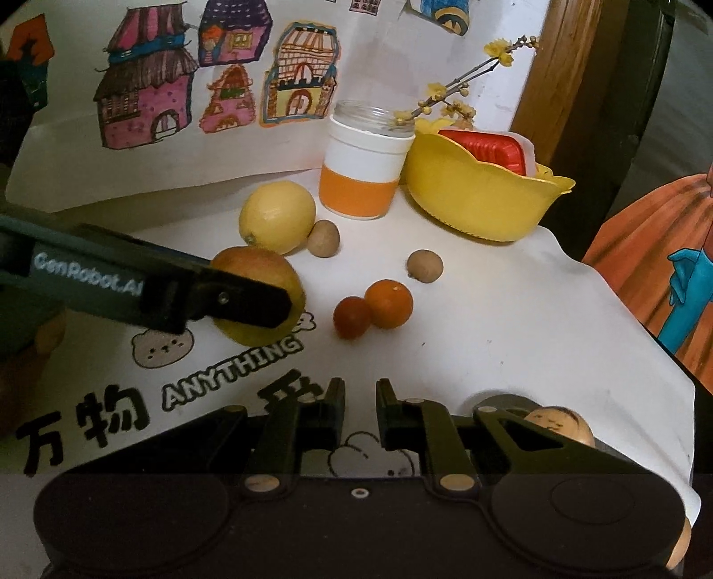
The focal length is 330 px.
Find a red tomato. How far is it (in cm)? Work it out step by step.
Position in the image: (352, 317)
Edges: (343, 298), (360, 336)
Span in pixels = √((360 − 343)² + (336 − 298)²) = 42 px
True span ≈ 2.5 cm
Depth = focal length × true span ÷ span in pixels = 330 × 2.5 ÷ 42 = 19.6 cm
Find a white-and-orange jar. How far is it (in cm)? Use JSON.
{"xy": [363, 174], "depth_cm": 28.9}
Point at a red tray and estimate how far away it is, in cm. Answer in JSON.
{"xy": [486, 149], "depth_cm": 30.2}
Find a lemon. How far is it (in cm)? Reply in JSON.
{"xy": [277, 218], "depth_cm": 22.0}
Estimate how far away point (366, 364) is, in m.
0.195
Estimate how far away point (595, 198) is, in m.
0.518
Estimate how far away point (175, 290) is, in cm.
8.0
